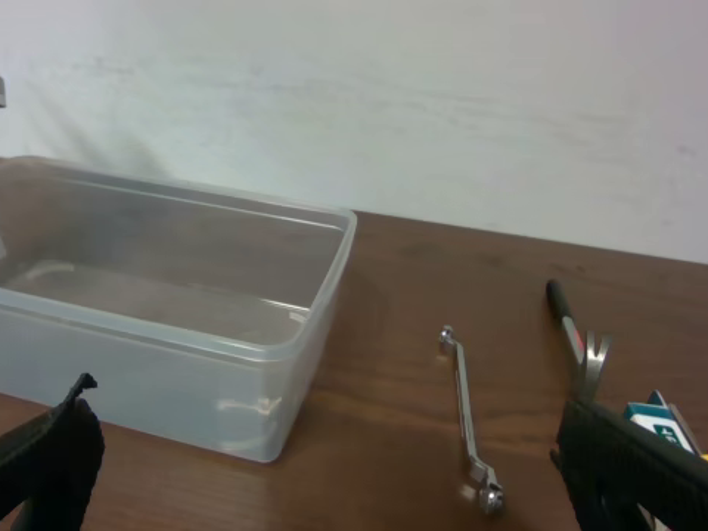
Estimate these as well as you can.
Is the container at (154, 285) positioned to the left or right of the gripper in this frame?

Left

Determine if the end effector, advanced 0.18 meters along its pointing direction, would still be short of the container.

Yes

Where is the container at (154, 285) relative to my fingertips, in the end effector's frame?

Left: 0.160 meters, down: 0.131 meters, forward: 0.322 meters

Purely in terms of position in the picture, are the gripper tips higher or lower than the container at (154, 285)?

Lower

